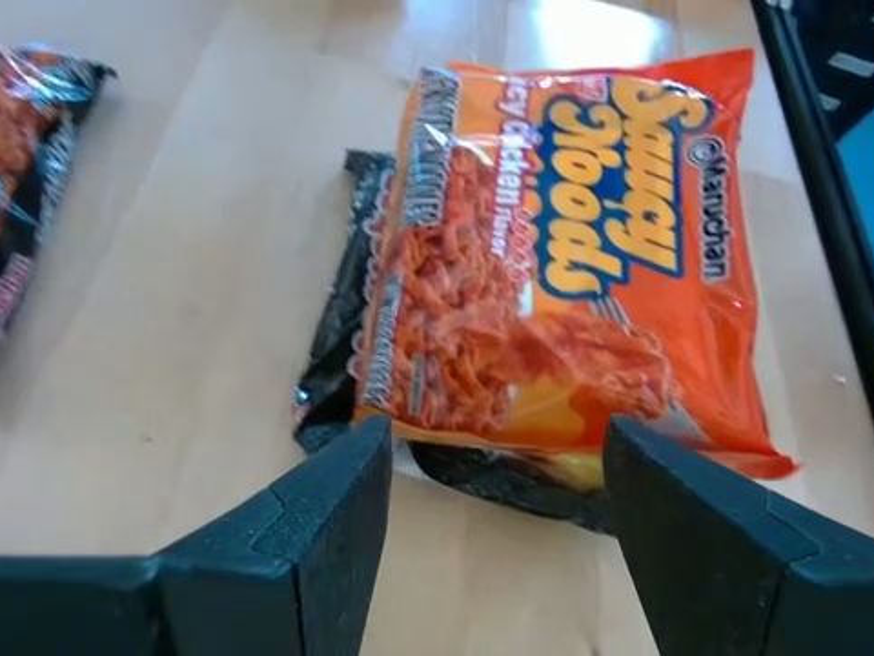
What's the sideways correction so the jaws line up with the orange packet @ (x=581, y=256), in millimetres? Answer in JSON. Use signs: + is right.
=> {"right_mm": 28}
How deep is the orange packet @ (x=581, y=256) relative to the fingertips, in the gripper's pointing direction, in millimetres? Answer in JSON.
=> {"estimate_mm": 63}
